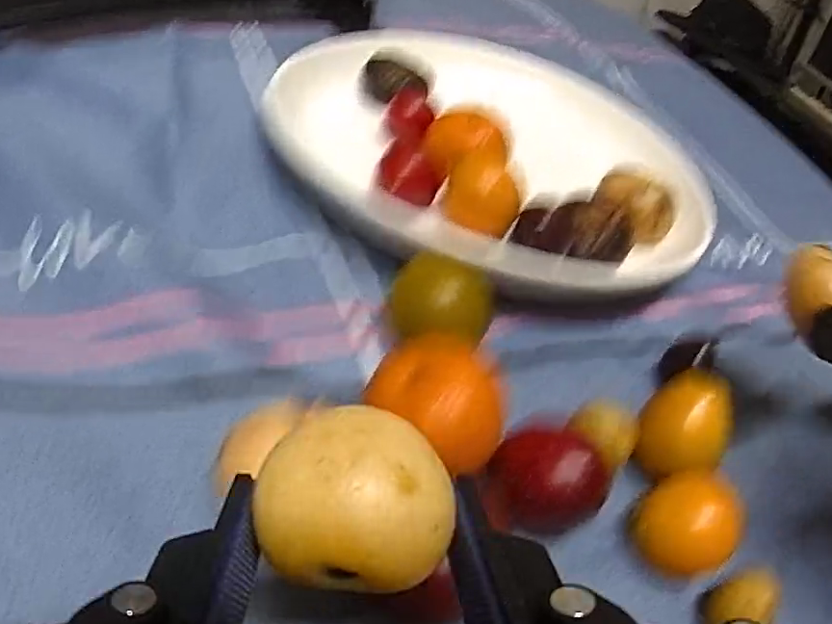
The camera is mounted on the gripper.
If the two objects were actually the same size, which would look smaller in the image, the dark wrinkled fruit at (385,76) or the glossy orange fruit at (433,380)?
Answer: the dark wrinkled fruit
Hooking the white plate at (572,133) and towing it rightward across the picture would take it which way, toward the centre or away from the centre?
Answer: away from the centre
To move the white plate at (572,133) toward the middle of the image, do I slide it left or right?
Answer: left
